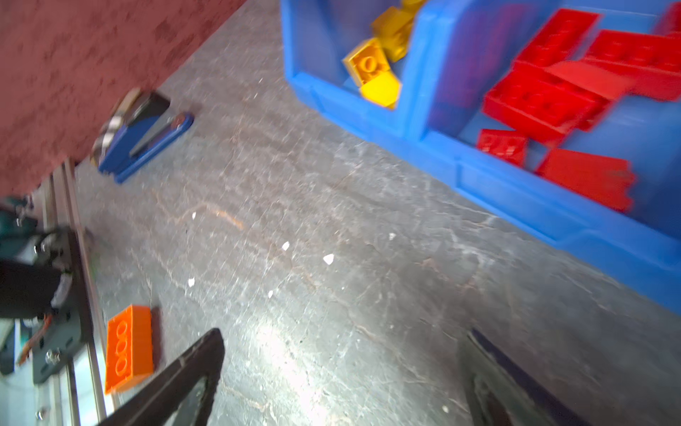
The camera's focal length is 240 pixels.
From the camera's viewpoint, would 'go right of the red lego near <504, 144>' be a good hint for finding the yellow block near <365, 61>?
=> no
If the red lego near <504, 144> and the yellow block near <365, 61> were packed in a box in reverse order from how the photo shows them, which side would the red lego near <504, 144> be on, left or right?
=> left
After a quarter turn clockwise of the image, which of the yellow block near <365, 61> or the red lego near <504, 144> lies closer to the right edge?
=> the yellow block
